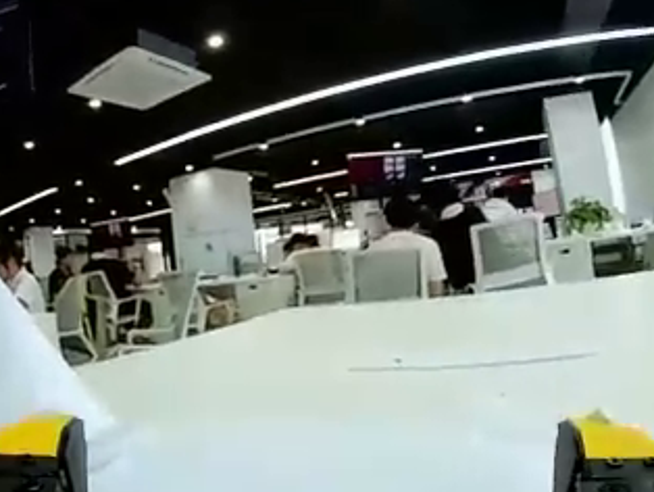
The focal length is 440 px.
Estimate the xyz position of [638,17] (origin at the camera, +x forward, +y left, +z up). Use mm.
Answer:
(3129, -3144, 2239)

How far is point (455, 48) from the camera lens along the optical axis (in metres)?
3.970

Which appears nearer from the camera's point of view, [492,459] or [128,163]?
[492,459]

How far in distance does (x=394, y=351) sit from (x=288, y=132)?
4.803m

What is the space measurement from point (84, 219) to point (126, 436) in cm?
560.0

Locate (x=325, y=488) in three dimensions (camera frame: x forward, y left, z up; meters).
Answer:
(0.248, 0.000, -0.154)

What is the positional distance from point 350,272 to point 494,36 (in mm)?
2900

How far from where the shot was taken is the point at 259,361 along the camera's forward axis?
0.636m

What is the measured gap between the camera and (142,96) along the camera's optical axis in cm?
353.6

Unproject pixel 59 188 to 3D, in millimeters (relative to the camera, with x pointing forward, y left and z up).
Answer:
(5047, 3565, 735)

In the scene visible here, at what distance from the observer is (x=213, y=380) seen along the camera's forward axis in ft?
1.779

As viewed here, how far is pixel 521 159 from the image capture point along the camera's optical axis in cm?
550.3

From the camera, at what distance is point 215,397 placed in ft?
1.543

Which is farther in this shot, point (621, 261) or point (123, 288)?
point (123, 288)

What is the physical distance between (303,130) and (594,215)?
11.216 feet

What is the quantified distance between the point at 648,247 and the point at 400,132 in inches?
133.30

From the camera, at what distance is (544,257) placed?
2294 mm

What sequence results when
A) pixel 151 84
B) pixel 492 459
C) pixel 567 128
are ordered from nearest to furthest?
pixel 492 459
pixel 151 84
pixel 567 128

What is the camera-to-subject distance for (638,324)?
474 millimetres

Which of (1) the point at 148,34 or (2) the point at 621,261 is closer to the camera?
(1) the point at 148,34

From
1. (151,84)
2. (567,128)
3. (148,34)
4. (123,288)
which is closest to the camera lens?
(148,34)

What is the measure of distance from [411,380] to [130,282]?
15.095 ft

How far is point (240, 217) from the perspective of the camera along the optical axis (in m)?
5.233
